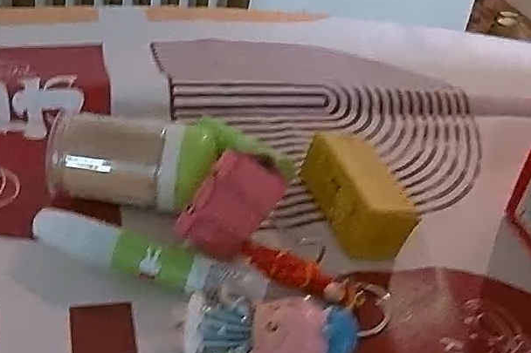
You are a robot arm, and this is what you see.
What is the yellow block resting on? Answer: A patterned cloth with curved dark lines
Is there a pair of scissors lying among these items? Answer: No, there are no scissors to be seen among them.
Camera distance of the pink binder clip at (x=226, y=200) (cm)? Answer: The camera sees the pink binder clip at (x=226, y=200) at a depth of 30.1 centimetres.
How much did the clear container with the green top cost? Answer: The photo doesn't show a price I can read, so I can't tell what it cost.
